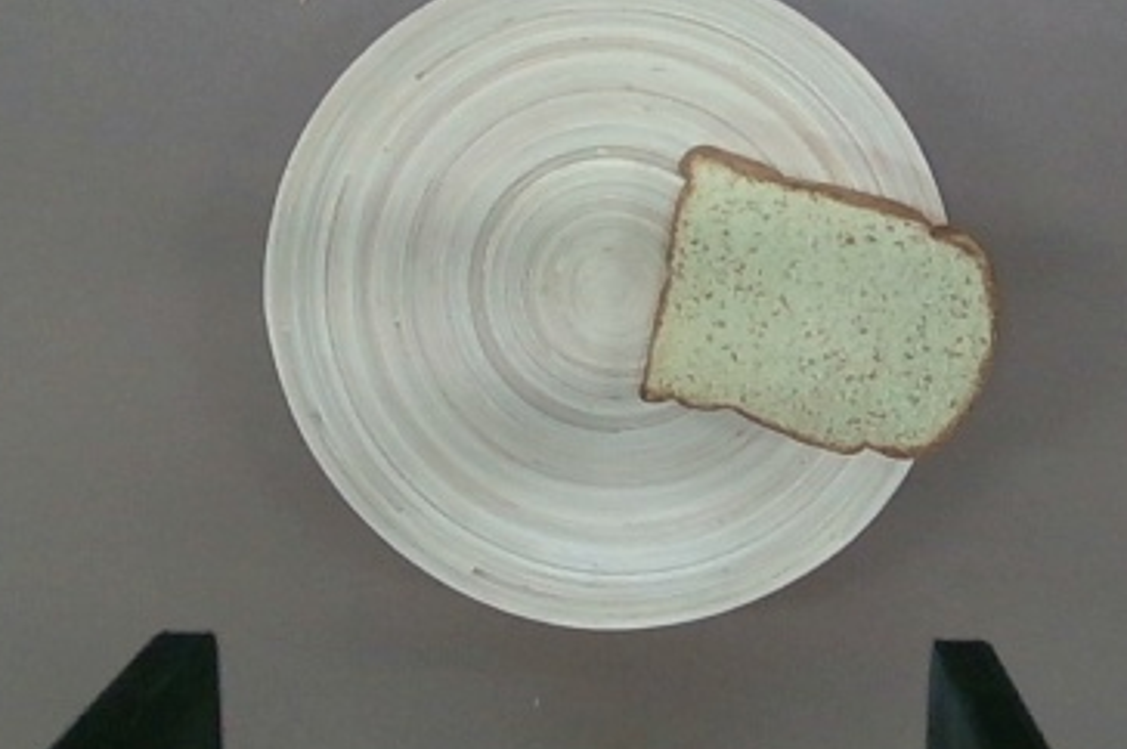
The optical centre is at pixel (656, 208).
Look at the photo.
**Question:** Give the bread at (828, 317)'s coordinates in the camera frame, in inches, with axes x forward, y right, z down.
**Answer:** (20.0, 2.8, 1.8)

